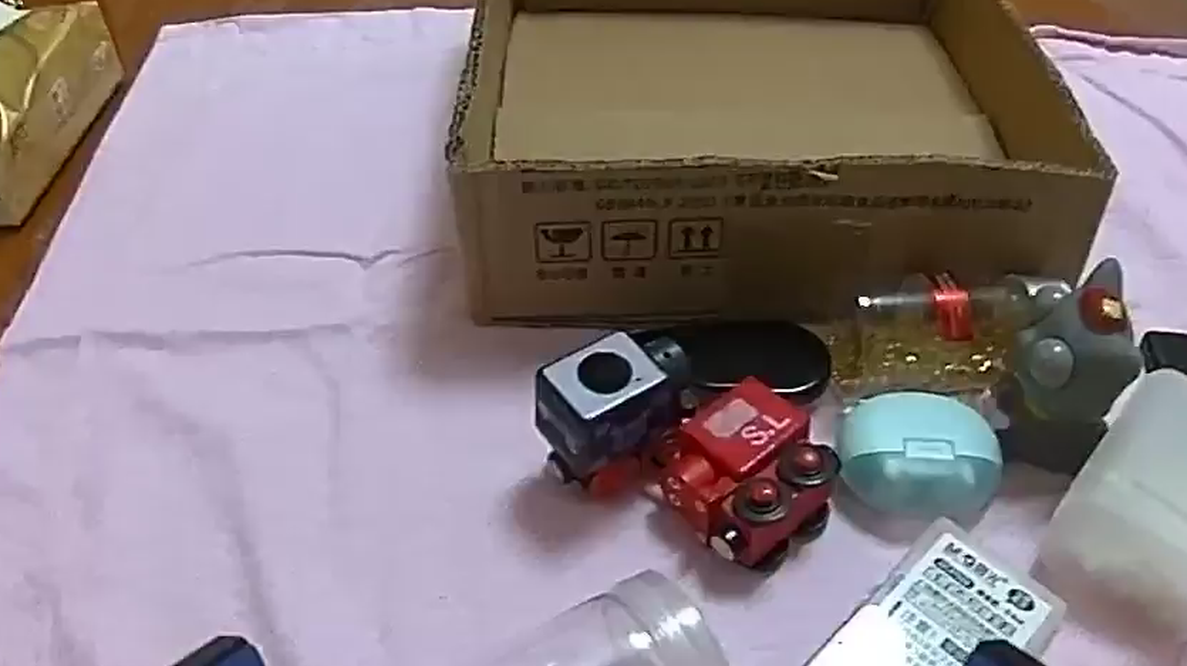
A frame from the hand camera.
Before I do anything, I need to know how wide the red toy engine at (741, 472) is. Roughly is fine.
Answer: Something like 50 mm.
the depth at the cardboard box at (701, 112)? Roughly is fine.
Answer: Approximately 493 mm.
